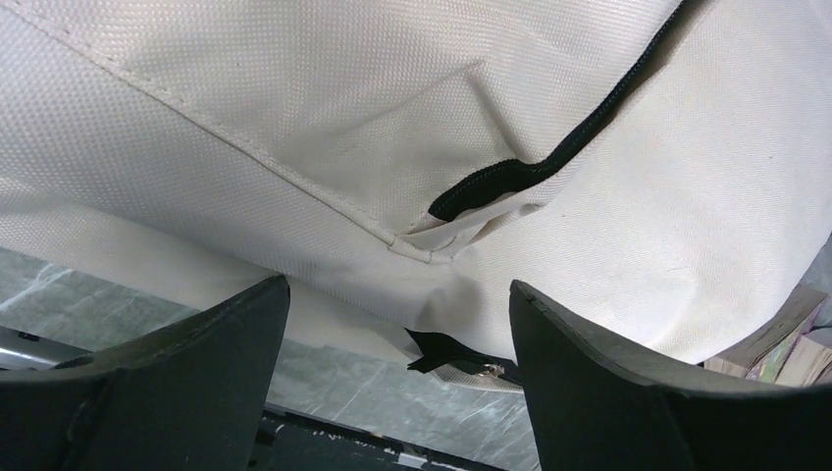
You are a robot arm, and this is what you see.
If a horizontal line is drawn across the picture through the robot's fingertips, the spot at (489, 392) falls below it.
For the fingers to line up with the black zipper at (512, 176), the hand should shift 0.04 meters to the right.
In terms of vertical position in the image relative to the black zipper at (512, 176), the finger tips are further down.
